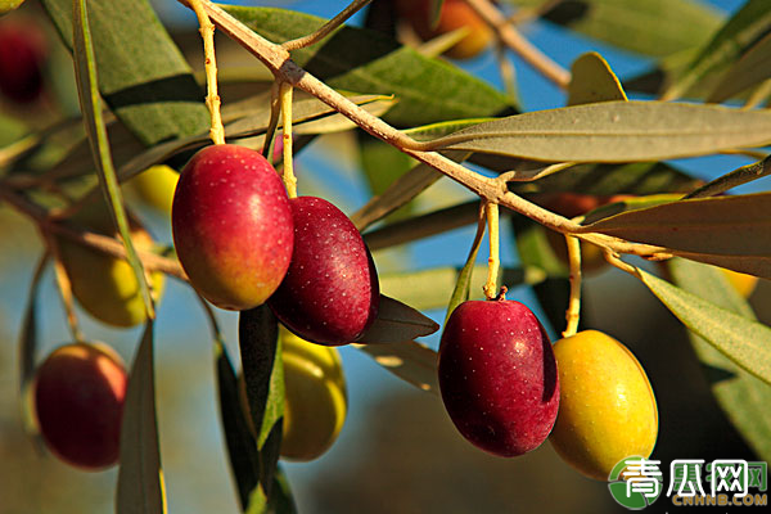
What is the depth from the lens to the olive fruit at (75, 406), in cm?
28.3
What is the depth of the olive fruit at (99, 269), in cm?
28.6
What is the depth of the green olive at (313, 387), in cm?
25.3
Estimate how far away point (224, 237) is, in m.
0.183
